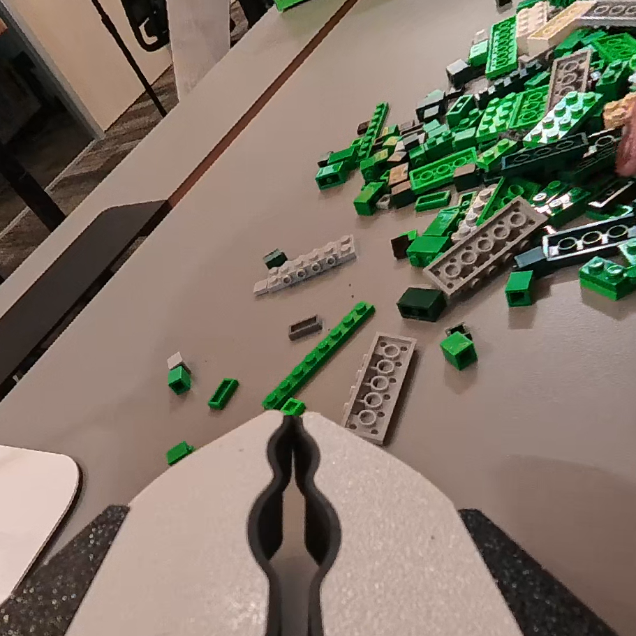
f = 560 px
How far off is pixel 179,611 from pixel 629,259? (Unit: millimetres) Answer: 190
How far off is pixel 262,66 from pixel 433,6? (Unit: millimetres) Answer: 177
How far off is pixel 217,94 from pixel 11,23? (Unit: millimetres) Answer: 3903
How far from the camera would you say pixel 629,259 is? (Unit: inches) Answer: 8
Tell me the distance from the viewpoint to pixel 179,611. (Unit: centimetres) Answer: 7
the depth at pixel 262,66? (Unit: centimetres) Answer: 61
